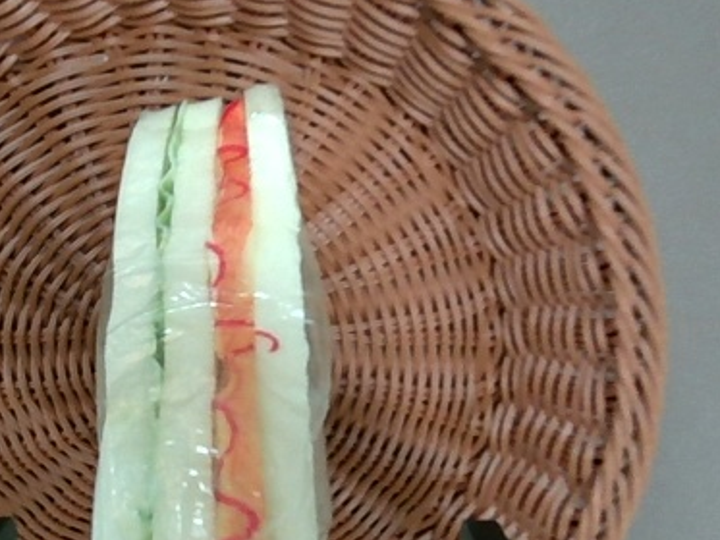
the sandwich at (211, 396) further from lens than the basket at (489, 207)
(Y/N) N
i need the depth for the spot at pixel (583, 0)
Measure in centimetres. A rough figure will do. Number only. 27
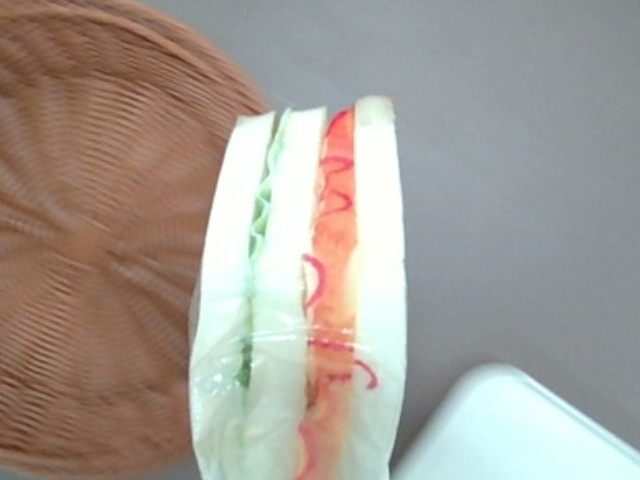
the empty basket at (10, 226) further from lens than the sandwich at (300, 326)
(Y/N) Y
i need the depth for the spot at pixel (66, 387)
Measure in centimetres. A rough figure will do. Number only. 43
